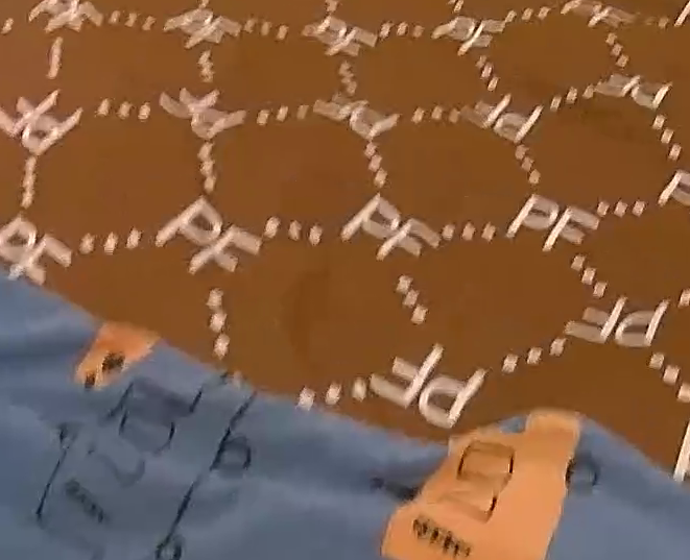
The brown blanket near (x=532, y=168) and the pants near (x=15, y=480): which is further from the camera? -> The brown blanket.
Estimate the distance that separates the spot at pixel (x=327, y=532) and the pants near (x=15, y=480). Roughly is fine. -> 0.09 m or so.
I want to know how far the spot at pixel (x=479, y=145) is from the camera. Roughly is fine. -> Somewhere near 0.36 m.
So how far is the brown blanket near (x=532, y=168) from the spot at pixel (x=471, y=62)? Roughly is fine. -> 0.08 m
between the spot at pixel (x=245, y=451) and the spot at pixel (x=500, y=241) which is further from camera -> The spot at pixel (x=500, y=241) is the more distant one.
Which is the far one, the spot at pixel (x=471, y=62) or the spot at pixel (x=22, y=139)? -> The spot at pixel (x=471, y=62) is deeper.
